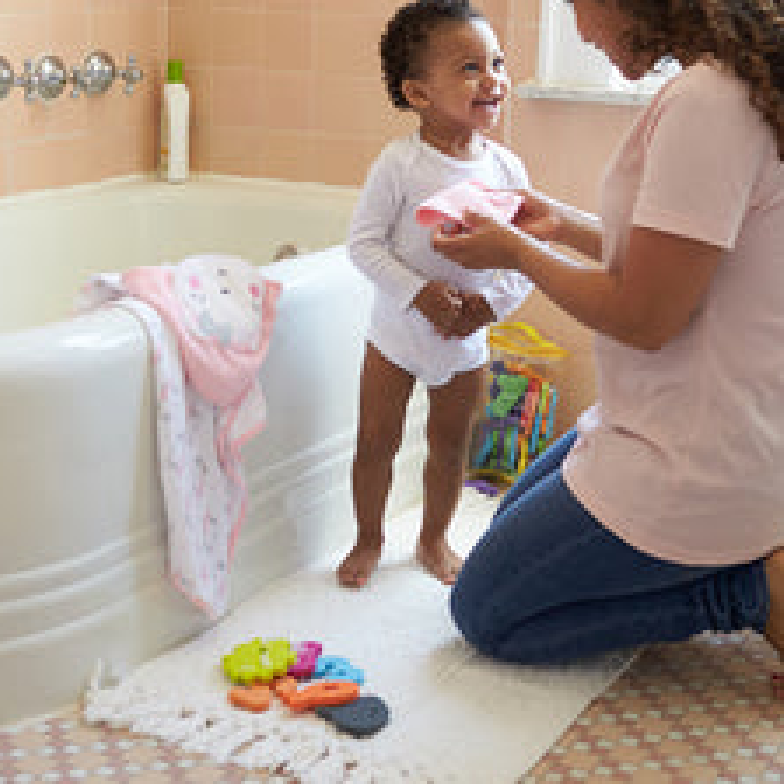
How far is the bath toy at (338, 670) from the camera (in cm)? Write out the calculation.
Edges: (312, 674), (365, 679)
True size ≈ 7.3 cm
Apparent size = √((365 − 312)² + (679 − 674)²) = 53 px
Focal length ≈ 1600 px
Distance from the camera = focal length × true size ÷ apparent size = 1600 × 7.3 ÷ 53 = 220.4 cm
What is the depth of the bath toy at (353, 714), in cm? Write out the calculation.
Edges: (326, 722), (387, 704)
True size ≈ 8.3 cm
Apparent size = √((387 − 326)² + (722 − 704)²) = 64 px
Distance from the camera = focal length × true size ÷ apparent size = 1600 × 8.3 ÷ 64 = 207.5 cm
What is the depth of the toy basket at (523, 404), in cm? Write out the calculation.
Edges: (530, 324), (505, 488)
True size ≈ 32.0 cm
Apparent size = √((530 − 505)² + (488 − 324)²) = 166 px
Distance from the camera = focal length × true size ÷ apparent size = 1600 × 32.0 ÷ 166 = 308.4 cm
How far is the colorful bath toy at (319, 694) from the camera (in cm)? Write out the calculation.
Edges: (286, 700), (361, 689)
True size ≈ 9.9 cm
Apparent size = √((361 − 286)² + (700 − 689)²) = 76 px
Distance from the camera = focal length × true size ÷ apparent size = 1600 × 9.9 ÷ 76 = 208.4 cm
